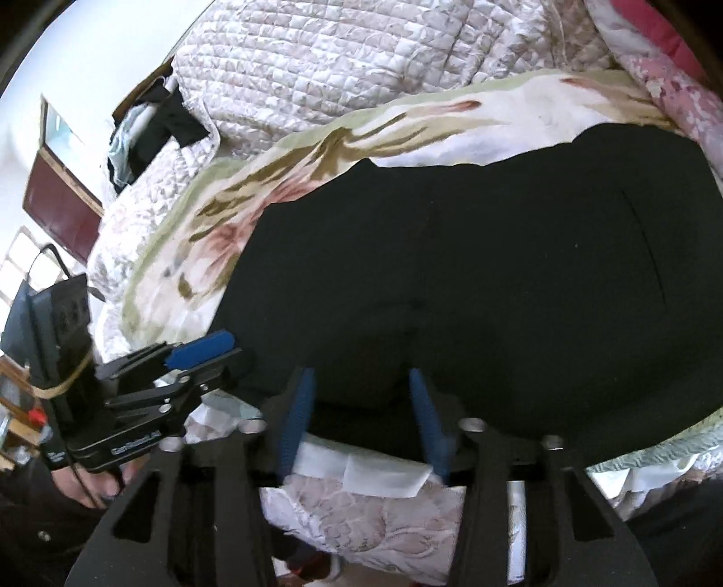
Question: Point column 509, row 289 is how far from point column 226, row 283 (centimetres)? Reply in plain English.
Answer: About 25.8 centimeters.

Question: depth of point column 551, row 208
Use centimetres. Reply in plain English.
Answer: I'd say 11.8 centimeters.

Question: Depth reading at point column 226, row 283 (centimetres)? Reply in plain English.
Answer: Roughly 26.6 centimeters.

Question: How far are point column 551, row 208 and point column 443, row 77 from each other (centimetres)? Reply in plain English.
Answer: 38.2 centimeters or so.

